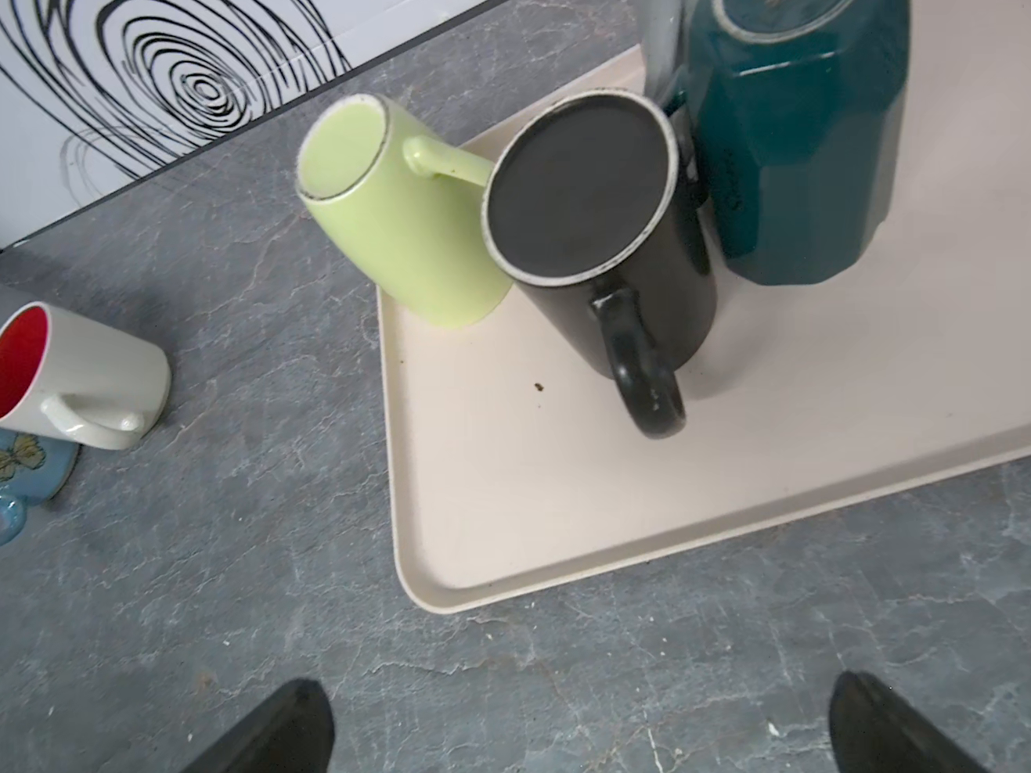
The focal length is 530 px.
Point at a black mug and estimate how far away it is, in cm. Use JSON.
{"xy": [599, 213], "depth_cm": 18.9}
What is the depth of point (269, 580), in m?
0.33
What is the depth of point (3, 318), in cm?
57.0
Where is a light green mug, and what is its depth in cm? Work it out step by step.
Pixel: (397, 221)
Opposite edges: (369, 277), (449, 146)
Span in pixels = sqrt((449 - 369)^2 + (277 - 146)^2) = 153 px
Real span: about 7.8 cm
Depth = focal length * real span / span in pixels = 530 * 7.8 / 153 = 27.0 cm
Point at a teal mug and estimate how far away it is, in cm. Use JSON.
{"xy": [805, 139], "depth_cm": 17.6}
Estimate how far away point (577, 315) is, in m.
0.20
